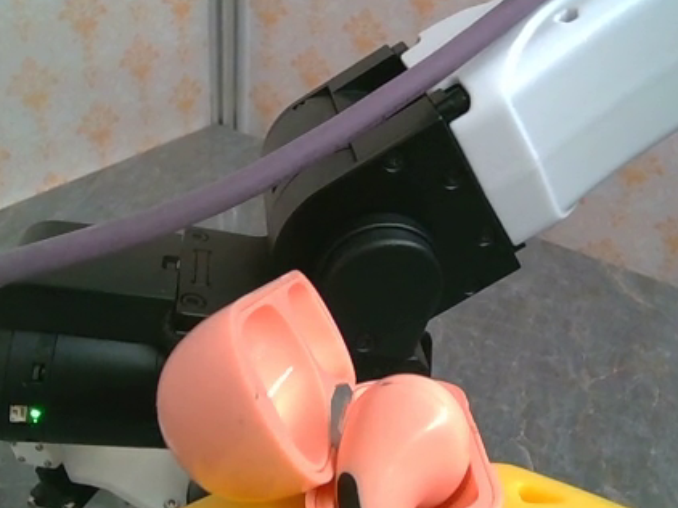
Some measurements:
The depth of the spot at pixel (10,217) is 25.3 inches.
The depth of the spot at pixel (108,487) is 10.8 inches.
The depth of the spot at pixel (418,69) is 6.3 inches.
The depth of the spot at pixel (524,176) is 6.6 inches.
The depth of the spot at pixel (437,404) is 2.7 inches.
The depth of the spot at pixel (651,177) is 26.2 inches.
